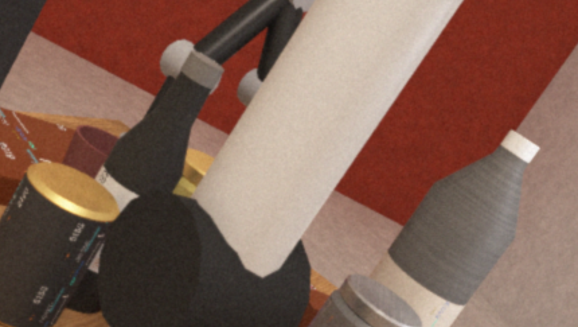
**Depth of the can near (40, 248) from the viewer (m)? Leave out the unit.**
0.546

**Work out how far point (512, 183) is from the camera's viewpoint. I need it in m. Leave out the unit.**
0.695

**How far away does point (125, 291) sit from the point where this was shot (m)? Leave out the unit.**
0.470

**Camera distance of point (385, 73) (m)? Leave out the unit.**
0.437

